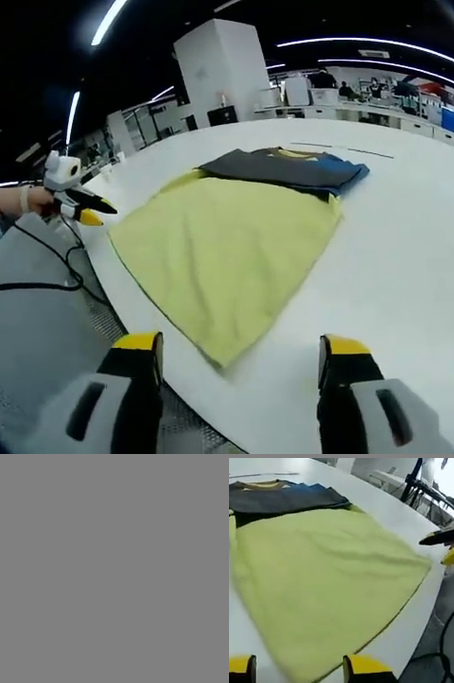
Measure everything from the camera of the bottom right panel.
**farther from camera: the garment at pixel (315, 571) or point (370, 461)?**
point (370, 461)

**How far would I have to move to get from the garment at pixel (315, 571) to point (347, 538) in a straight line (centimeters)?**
11.4

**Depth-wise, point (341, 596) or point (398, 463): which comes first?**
point (341, 596)

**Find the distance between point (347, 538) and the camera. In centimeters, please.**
30.9

